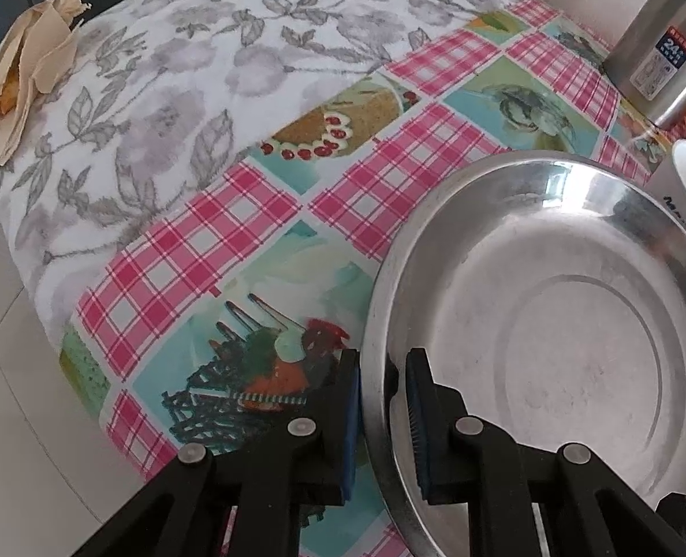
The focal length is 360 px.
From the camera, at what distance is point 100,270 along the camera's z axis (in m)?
0.157

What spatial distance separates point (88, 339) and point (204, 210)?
0.090 m

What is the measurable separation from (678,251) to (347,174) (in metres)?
0.213

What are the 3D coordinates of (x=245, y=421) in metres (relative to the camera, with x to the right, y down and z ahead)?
(-0.041, 0.059, 0.135)

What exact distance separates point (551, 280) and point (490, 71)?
7.68 inches

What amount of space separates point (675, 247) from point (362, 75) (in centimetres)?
24.1

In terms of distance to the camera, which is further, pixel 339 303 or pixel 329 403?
pixel 339 303

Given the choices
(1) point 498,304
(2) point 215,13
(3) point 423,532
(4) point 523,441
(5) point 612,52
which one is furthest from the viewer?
(5) point 612,52

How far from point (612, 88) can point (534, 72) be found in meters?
0.137

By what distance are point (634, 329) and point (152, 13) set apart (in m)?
0.481

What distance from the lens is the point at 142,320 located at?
0.145 meters

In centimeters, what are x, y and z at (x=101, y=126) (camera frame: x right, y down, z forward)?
(-17.3, -10.3, 19.1)

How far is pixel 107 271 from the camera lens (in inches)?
5.90

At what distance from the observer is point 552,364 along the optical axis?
14.2cm

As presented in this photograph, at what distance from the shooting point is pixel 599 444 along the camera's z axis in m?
0.126

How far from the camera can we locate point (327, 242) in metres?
0.172

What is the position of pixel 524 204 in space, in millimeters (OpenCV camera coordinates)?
(95, -39, 166)

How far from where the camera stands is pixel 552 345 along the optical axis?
0.145 metres

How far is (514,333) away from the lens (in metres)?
0.147

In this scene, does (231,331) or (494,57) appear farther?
(494,57)

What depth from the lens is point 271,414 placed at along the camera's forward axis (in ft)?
0.450

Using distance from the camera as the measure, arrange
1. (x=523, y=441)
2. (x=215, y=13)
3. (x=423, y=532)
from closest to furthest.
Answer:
1. (x=423, y=532)
2. (x=523, y=441)
3. (x=215, y=13)
